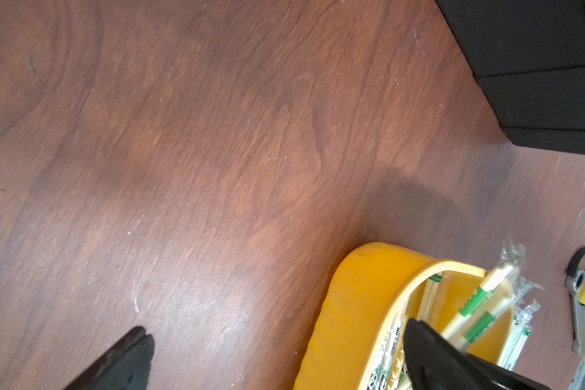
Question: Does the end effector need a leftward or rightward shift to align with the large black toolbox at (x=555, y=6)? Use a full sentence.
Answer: Relative to my fingers, the large black toolbox is on my right.

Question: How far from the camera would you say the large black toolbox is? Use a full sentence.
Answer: The large black toolbox sits 15.8 cm from the camera.

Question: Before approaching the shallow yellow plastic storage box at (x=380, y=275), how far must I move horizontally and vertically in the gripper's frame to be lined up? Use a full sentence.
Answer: In the gripper's own frame, pointing the fingers straight at the shallow yellow plastic storage box at (x=380, y=275) calls for a shift of 6.3 cm to the right and 4.2 cm down.

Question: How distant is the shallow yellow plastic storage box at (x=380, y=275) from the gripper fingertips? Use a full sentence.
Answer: The separation between the fingertips and the shallow yellow plastic storage box measures 9.8 cm.

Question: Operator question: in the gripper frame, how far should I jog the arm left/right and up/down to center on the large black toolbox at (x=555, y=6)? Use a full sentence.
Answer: Aligning the claw with the large black toolbox at (x=555, y=6) in the end effector's frame takes 16.2 cm to the right and 10.2 cm up.

